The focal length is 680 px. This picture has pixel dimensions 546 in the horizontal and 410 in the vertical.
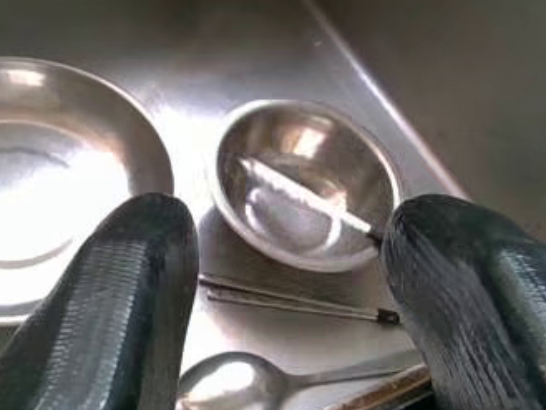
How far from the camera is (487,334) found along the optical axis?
69 mm

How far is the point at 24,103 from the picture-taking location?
1.326ft

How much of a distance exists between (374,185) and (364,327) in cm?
8.7

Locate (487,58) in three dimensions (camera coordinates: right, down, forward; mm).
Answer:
(137, -94, 428)

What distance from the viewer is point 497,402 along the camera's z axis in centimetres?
6.9

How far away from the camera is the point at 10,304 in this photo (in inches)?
13.72

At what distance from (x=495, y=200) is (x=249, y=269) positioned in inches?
7.06

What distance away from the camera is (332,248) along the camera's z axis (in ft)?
1.36

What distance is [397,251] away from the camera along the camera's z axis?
95mm

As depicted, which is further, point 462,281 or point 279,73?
point 279,73

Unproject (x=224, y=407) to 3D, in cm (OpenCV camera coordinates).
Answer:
(-2.5, 10.5, 34.9)

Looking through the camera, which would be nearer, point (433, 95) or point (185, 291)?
point (185, 291)

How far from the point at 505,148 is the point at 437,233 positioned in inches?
15.06

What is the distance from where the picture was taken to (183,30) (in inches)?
19.84

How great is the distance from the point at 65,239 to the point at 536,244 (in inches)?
13.27

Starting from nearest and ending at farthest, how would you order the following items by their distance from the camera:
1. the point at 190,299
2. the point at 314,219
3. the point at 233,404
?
the point at 190,299
the point at 233,404
the point at 314,219

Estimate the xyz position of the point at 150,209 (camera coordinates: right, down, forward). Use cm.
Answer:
(-1.6, 0.1, 8.6)

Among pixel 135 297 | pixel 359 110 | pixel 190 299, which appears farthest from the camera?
pixel 359 110

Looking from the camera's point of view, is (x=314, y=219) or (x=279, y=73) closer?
(x=314, y=219)

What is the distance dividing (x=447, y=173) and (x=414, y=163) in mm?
25

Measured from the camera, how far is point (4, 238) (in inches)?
14.52

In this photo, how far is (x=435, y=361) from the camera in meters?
0.09
